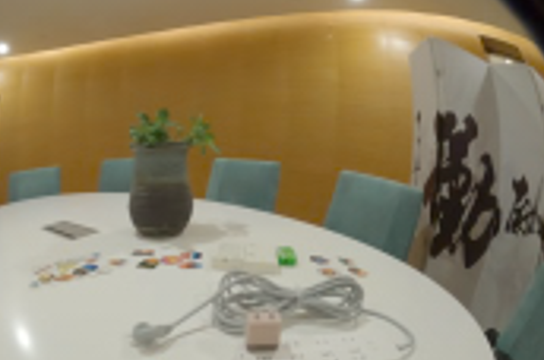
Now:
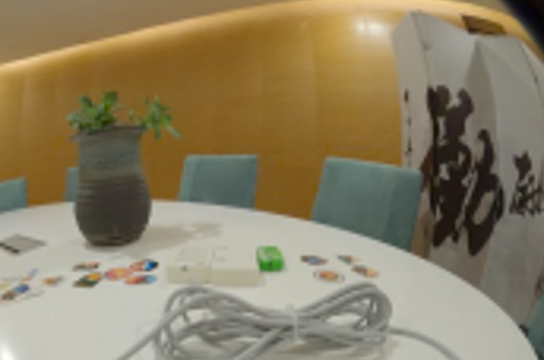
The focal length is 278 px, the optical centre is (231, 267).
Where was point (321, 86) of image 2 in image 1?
[342, 98]
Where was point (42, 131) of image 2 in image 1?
[72, 120]
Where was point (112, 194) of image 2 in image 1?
[165, 197]
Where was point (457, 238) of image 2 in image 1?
[453, 251]
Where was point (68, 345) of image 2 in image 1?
[145, 306]
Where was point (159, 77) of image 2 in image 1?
[189, 76]
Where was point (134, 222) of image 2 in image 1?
[180, 220]
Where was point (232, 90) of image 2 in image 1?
[259, 94]
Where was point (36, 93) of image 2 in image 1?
[67, 83]
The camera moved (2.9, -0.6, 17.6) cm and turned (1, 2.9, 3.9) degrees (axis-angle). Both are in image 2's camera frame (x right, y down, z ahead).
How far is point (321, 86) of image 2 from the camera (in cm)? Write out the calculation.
Same point in image 1: (342, 98)
Lens distortion: too large to triangulate
Estimated depth ~ 198.2 cm
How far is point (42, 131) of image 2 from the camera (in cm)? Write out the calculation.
Same point in image 1: (72, 120)
Lens distortion: too large to triangulate
Estimated depth ~ 241.5 cm
